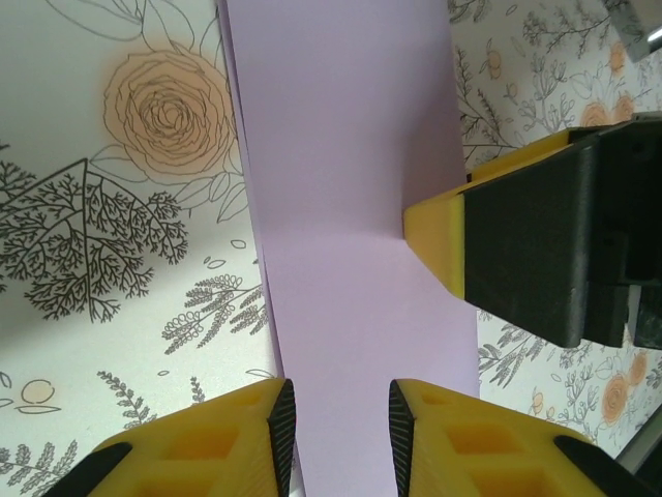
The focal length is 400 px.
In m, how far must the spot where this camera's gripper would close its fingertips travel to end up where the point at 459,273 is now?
0.061

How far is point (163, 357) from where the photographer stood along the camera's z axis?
132 mm

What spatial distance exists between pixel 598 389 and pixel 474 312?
0.172 metres

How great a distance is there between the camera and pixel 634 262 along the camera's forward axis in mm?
114

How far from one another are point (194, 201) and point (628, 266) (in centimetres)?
13.3

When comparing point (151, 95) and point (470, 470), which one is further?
point (151, 95)

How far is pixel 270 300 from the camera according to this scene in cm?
15.0

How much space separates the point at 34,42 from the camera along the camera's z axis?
0.353 feet

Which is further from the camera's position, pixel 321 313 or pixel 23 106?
pixel 321 313

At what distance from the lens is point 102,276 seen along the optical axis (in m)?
0.121

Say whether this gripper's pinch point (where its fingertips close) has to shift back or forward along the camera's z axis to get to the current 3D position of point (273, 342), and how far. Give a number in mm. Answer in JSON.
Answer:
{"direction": "forward", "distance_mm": 59}

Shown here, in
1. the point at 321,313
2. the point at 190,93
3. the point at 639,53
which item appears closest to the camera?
the point at 190,93

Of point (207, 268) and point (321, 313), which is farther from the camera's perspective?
point (321, 313)

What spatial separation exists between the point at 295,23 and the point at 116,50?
0.204ft

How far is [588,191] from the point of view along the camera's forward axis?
0.352 feet

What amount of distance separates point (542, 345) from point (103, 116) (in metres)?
0.257

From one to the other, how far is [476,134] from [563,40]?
96 millimetres

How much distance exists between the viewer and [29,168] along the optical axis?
109 millimetres

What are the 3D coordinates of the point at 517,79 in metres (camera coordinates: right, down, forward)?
(0.099, -0.091, 0.215)

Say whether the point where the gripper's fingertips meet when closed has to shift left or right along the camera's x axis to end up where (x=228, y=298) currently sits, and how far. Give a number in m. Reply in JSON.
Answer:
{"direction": "left", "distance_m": 0.039}

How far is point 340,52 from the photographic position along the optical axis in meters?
0.156

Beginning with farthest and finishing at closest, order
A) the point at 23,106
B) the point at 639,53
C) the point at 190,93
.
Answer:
1. the point at 639,53
2. the point at 190,93
3. the point at 23,106

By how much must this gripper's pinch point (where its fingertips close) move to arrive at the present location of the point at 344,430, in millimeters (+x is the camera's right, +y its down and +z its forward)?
(3, 44, 80)

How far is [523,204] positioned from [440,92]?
3.55 inches

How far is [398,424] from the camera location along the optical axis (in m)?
0.085

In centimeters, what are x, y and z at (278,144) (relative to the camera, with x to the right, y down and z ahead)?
(-2.0, -3.8, 14.7)

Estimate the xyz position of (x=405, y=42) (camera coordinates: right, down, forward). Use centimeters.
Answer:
(3.1, -8.8, 17.1)
